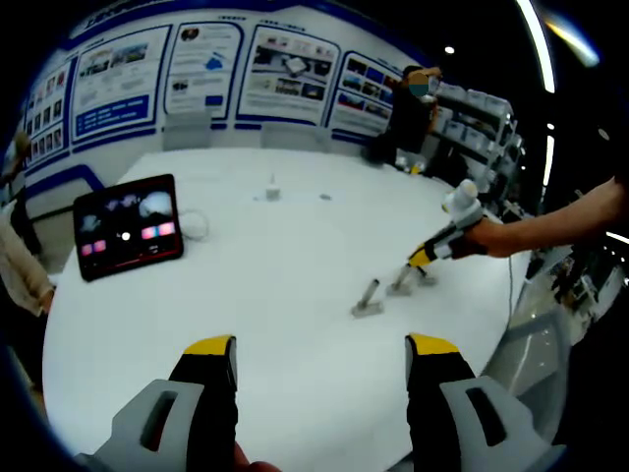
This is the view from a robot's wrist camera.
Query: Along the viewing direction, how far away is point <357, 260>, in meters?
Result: 0.410 m or so.
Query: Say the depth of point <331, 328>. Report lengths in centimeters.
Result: Maybe 27.1 cm.
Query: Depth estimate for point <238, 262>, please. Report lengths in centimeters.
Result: Looks like 33.3 cm.
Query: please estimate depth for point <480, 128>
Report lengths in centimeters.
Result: It's roughly 233.5 cm from the lens.
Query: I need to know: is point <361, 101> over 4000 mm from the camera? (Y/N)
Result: N
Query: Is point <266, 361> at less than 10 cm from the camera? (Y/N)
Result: N
